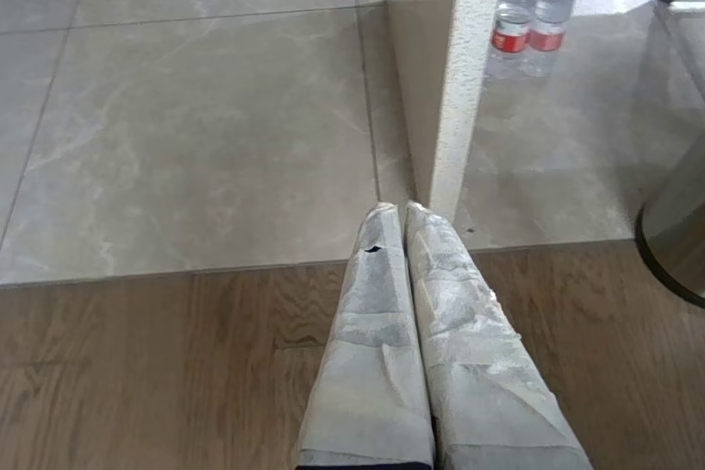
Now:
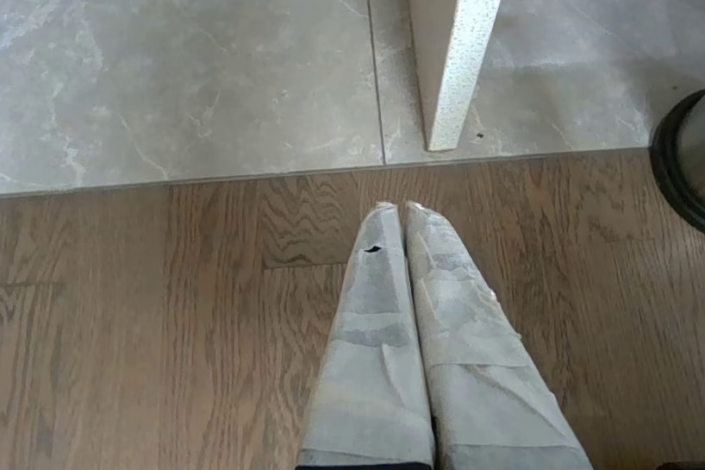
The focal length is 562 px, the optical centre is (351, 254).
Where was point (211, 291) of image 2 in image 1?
[225, 369]
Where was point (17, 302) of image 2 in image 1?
[44, 379]
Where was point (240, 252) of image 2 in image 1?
[253, 333]
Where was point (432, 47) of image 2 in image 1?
[424, 153]
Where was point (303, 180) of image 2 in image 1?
[312, 270]
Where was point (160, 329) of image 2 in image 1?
[176, 404]
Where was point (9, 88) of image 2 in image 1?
[55, 192]
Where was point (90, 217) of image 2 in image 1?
[117, 302]
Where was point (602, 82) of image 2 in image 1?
[576, 185]
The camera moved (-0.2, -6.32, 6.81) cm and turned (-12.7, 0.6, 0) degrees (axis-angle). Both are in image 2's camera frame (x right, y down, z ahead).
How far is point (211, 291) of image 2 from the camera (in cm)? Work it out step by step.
Match in image 1: (225, 369)
Lens distortion: small
Corrected for the turn = (225, 369) rotated by (12.7, -0.6, 0) degrees = (221, 243)
Shift in y = 243 - 291 = -48 px
Pixels from centre = 243 - 254 = -11 px
Depth = (focal length * move down - pixels from centre * move ahead) / shift = (562 * (-6.32) - (-11) * 6.81) / (-48) = (-3551.84 - (-74.91)) / (-48) = -3476.93 / (-48) = 72.4 cm
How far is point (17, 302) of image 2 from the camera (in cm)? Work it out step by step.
Match in image 1: (44, 379)
Lens distortion: small
Corrected for the turn = (44, 379) rotated by (12.7, -0.6, 0) degrees = (44, 253)
Shift in y = 253 - 302 = -49 px
Pixels from centre = 253 - 254 = -1 px
Depth = (focal length * move down - pixels from centre * move ahead) / shift = (562 * (-6.32) - (-1) * 6.81) / (-49) = (-3551.84 - (-6.81)) / (-49) = -3545.03 / (-49) = 72.3 cm
